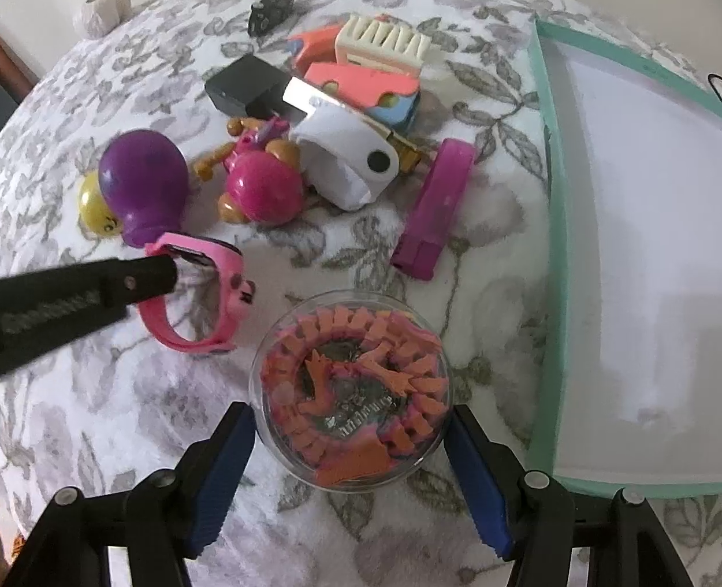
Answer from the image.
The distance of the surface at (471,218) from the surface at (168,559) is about 17.1 centimeters.
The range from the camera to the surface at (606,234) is 14.9 centimeters.
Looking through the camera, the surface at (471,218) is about 16.3 centimeters away.
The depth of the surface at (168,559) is 4.4 centimeters.
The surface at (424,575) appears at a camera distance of 11.2 centimeters.
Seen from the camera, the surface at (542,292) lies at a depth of 14.7 centimeters.
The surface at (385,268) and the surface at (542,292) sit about 7.3 centimeters from each other.
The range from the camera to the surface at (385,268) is 16.1 centimeters.
